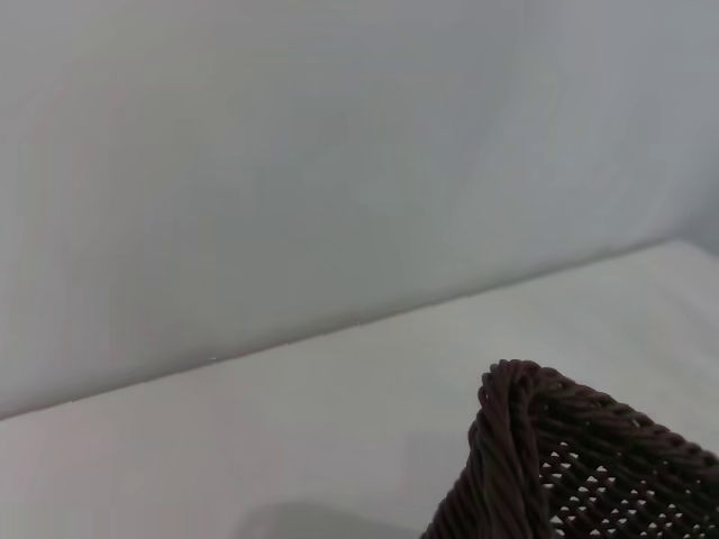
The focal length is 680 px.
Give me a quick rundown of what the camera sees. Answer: A plain pale grey wall meets a flat whitish surface along a slanted line. A dark brown woven item with a braided rim, which looks like a basket, pokes in at the lower right. The rest of the view is empty apart from a soft shadow near the bottom.
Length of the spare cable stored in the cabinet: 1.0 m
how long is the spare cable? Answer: 1.0 m
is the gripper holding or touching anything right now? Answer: No gripper fingers are visible, so I can't see it holding or touching anything.
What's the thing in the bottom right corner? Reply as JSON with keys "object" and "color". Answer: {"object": "woven item with a braided rim, likely a basket", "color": "dark brown"}
Please report the distance between the lens and the pale grey wall located at column 337, row 170. Answer: About 15.8 inches
Looking at this photo, what's the depth of the point at column 597, row 362? Answer: About 22.1 inches
